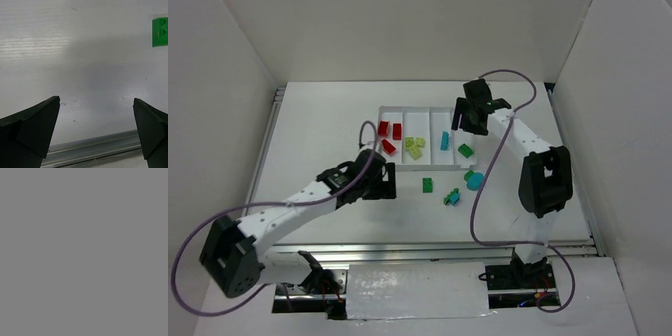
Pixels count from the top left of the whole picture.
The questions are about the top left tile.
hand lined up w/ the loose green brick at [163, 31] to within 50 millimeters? No
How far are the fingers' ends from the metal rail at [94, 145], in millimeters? 183
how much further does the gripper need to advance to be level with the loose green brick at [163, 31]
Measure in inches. 5.5
